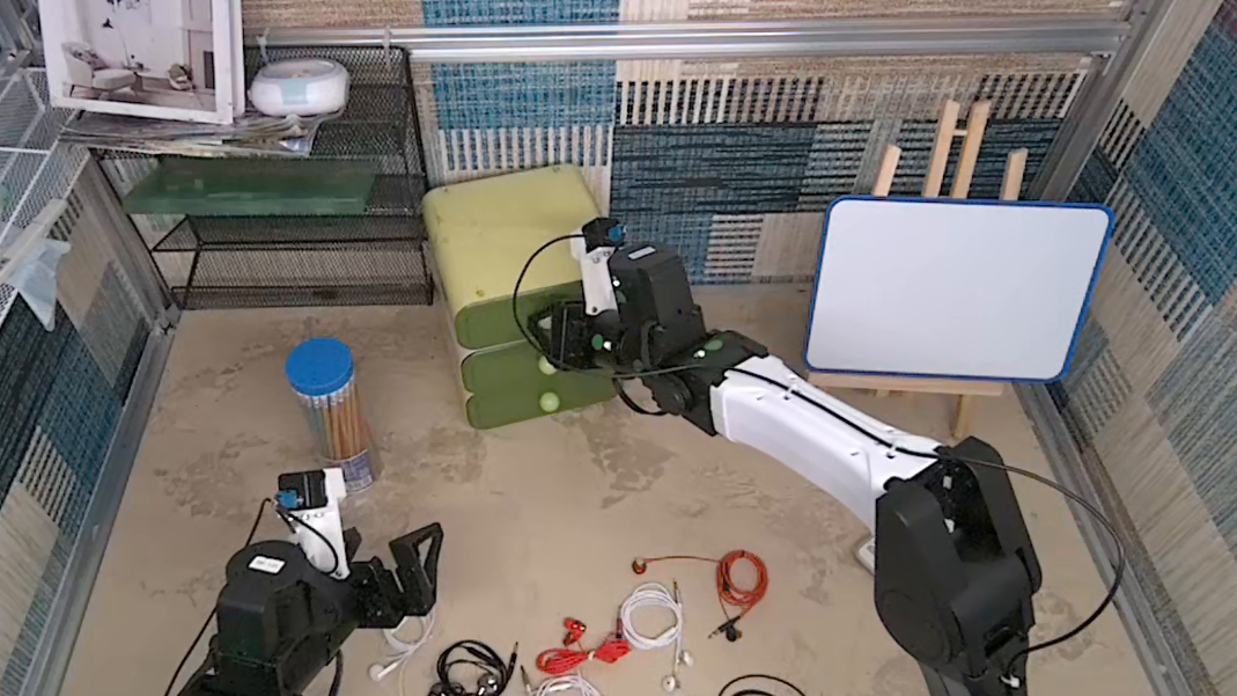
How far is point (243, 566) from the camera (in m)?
0.62
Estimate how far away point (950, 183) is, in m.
0.93
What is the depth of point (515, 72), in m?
1.01
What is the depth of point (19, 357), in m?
0.95
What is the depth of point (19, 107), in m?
0.91
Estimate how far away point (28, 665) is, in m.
0.95
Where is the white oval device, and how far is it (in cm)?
(295, 88), 87.9 cm
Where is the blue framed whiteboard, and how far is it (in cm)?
(1001, 291), 97.6 cm
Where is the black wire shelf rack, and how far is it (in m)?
(337, 226), 1.180 m
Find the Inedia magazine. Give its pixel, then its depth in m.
(130, 39), 0.823 m
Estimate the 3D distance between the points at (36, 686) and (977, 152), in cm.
114.8
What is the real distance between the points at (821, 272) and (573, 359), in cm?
32.4
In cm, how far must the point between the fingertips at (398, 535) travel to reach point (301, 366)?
20.8
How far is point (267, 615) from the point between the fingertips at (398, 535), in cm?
22.7
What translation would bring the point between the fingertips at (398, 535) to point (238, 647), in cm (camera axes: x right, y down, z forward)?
-7.5, 4.0, -21.2
